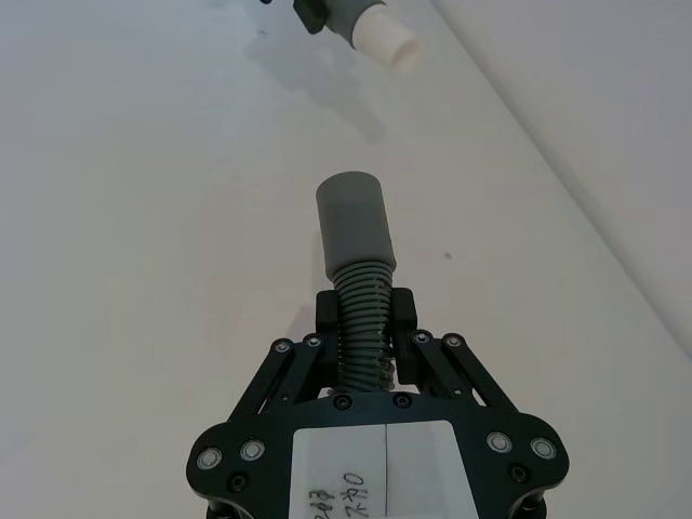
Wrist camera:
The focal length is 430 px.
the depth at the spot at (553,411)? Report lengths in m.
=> ~0.257 m
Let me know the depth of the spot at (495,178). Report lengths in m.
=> ~0.329 m
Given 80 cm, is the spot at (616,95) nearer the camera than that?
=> Yes
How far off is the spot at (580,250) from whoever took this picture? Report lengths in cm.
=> ~31.6 cm
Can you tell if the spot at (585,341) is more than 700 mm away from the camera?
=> No
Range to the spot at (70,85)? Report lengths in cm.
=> ~29.1 cm
